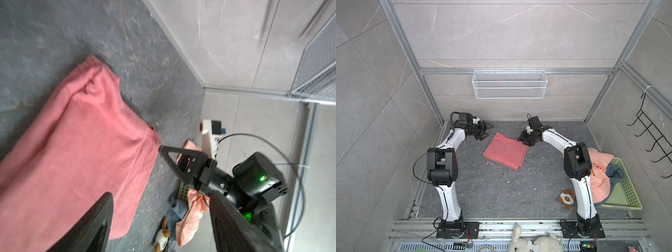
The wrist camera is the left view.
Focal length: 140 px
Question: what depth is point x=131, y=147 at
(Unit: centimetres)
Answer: Approx. 27.0 centimetres.

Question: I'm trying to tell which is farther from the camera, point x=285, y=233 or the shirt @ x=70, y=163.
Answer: Point x=285, y=233.

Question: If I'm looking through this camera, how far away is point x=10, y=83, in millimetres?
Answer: Approx. 127 millimetres.

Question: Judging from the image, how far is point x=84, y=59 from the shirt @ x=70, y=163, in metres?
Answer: Approx. 0.132 metres.

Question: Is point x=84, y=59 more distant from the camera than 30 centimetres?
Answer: Nope.

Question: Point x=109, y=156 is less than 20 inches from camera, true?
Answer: Yep.

